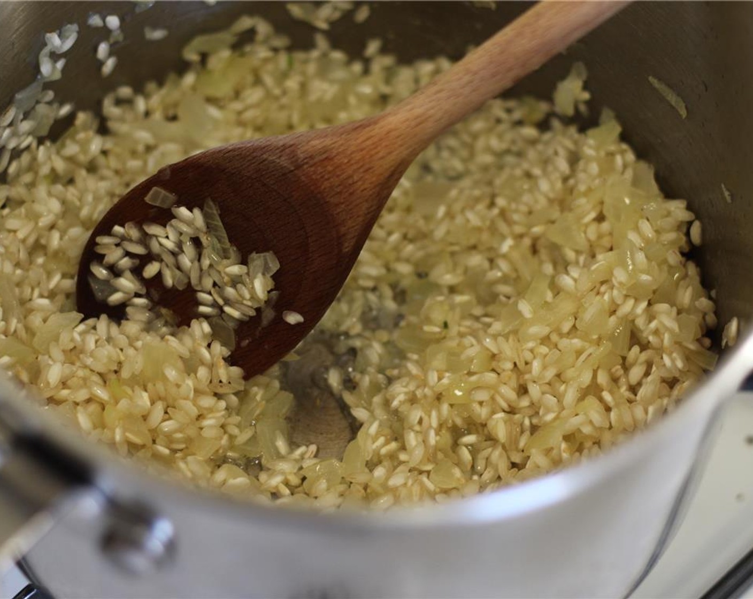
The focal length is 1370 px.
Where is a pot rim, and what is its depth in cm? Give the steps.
Position in the image: (395, 516)
Endpoints: (0, 411), (743, 379)
Span in the image = √((743 - 0)² + (411 - 379)²) = 744 px
Physical span ≈ 16.5 cm
Depth = focal length · physical span / span in the image = 1370 · 16.5 / 744 = 30.4 cm
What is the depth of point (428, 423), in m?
0.443
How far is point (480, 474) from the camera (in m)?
0.437
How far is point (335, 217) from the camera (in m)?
0.439
